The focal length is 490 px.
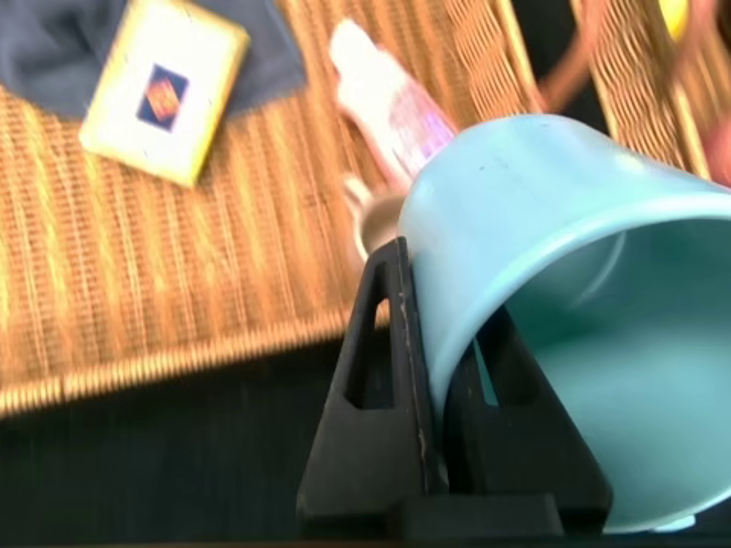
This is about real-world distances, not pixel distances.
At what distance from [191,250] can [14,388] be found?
122 millimetres

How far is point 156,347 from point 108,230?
0.076m

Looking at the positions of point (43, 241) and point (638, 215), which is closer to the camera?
point (638, 215)

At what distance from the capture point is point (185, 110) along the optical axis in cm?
28.3

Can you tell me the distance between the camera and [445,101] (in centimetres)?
33.9

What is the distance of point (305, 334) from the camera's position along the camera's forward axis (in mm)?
245

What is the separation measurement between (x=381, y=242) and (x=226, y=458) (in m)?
0.158

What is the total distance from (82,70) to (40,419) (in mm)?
202

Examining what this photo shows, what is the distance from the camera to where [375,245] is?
11.36 inches

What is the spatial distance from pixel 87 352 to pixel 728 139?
0.424m

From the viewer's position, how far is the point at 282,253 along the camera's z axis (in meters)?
0.309

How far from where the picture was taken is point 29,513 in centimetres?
27.4

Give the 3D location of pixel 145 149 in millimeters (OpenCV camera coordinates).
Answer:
(-124, -70, 279)

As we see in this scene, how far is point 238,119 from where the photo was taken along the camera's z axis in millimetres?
317

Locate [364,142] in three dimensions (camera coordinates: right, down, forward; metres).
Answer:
(0.000, -0.087, 0.325)

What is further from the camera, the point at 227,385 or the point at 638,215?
the point at 227,385

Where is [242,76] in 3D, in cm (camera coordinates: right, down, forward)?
(-7.5, -12.2, 30.4)

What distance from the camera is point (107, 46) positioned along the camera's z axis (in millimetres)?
282

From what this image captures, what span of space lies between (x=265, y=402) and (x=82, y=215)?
0.156 metres

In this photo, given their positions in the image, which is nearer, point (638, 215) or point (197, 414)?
point (638, 215)

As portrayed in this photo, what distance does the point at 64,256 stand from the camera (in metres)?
0.290
